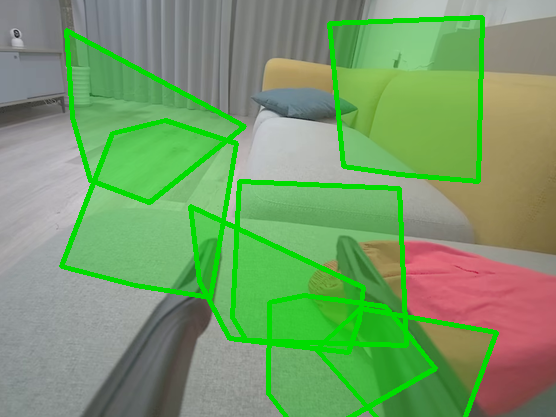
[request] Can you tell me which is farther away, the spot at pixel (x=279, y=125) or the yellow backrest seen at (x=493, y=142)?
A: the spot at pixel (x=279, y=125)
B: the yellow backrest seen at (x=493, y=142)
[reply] A
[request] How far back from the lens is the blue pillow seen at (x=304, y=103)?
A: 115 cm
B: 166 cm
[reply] B
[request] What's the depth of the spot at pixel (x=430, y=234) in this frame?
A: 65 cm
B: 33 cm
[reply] A
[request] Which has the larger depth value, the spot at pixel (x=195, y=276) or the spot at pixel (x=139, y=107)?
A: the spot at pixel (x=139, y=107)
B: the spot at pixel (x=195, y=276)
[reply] A
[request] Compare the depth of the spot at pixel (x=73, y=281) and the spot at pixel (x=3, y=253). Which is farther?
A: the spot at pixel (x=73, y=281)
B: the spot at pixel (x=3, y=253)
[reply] B
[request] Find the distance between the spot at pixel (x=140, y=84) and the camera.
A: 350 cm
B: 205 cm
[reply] A
